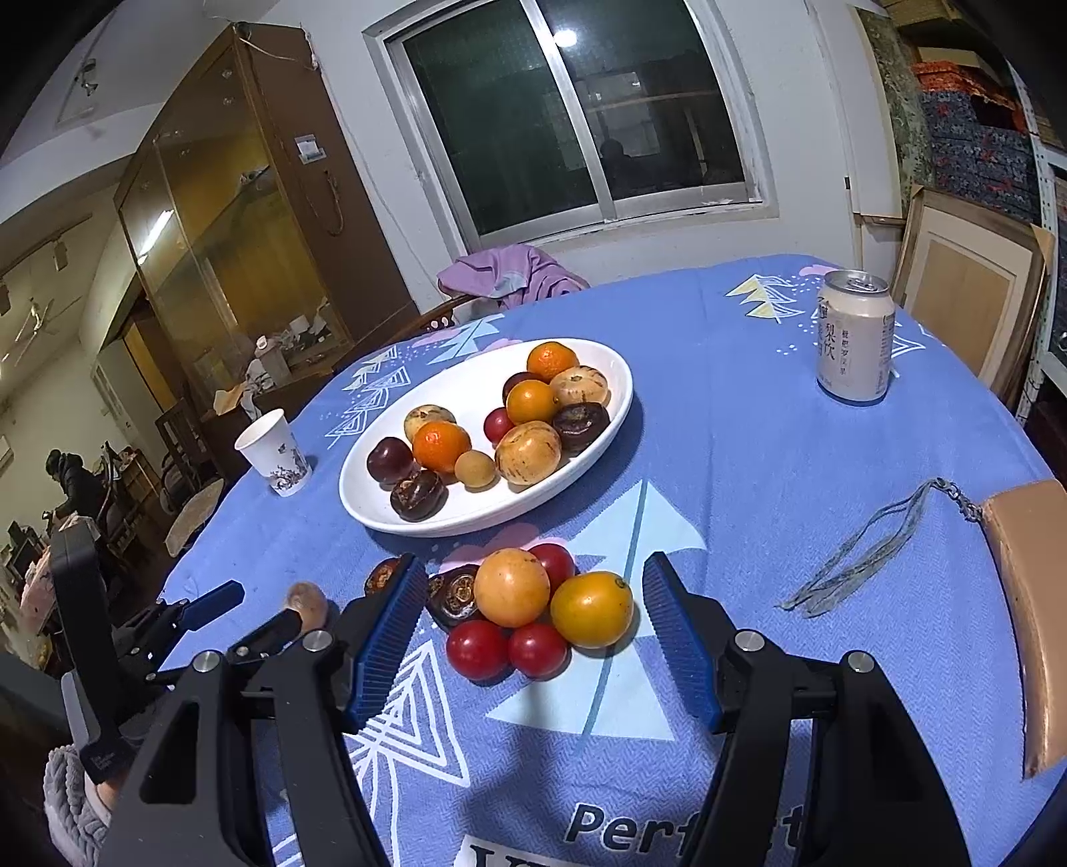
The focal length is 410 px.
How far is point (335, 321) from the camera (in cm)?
119.7
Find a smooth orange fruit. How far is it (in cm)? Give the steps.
Location: (439, 443)
Edges: (424, 466), (455, 424)
Span in the image = √((455 − 424)² + (466 − 424)²) = 52 px
Real span ≈ 3.9 cm
Depth = focal length × real span / span in the image = 410 × 3.9 / 52 = 30.8 cm
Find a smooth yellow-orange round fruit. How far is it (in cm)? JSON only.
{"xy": [594, 603], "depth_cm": 16.9}
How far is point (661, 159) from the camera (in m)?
1.10
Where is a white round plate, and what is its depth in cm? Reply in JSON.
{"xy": [468, 389], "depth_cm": 42.4}
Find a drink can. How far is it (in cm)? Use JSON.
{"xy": [857, 311], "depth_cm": 20.3}
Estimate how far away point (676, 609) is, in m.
0.09
